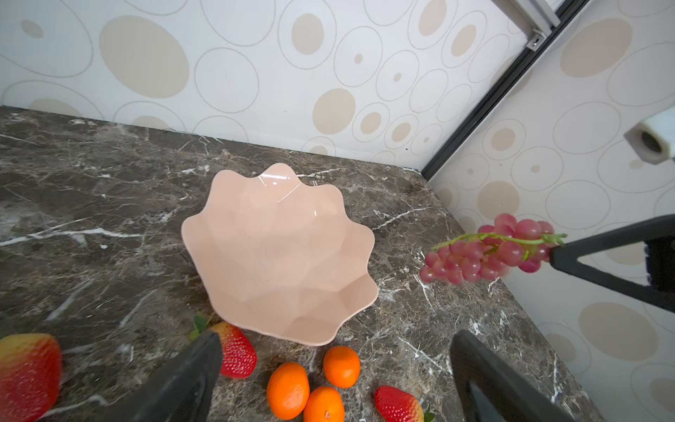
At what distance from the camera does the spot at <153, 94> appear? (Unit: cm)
Its depth is about 38.5 cm.
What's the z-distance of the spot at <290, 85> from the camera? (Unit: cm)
It's about 46.0 cm away.
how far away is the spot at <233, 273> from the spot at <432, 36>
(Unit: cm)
They're about 56.2 cm apart.
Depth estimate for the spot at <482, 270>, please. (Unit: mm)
I'd estimate 232 mm.
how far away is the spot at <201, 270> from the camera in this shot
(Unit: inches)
9.5 in or so.
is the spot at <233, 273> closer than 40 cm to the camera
yes
